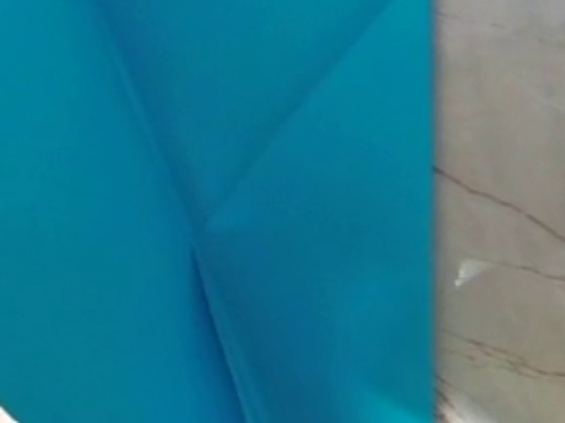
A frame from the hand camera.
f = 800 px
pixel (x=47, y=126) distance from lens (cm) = 10.0
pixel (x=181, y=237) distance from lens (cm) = 11.7
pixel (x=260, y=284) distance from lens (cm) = 11.5
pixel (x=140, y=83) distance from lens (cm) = 11.2
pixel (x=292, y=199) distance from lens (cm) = 10.8
